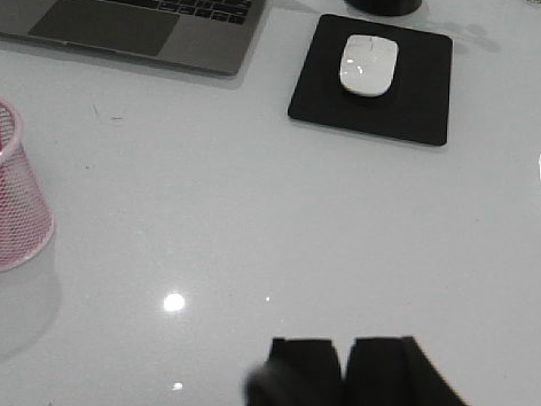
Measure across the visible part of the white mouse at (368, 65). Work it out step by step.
Actual span ≈ 5.7 cm
Edges: (342, 60), (394, 70)
Apparent span = √((394 - 342)² + (70 - 60)²) = 53 px
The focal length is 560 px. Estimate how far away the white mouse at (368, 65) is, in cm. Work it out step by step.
Depth = focal length × actual span / apparent span = 560 × 5.7 / 53 = 60.2 cm
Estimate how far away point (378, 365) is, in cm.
10.8
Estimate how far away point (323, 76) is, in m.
0.617
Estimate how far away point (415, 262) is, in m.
0.468
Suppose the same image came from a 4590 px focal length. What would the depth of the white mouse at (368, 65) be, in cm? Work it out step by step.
Depth = focal length × actual span / apparent span = 4590 × 5.7 / 53 = 493.6 cm
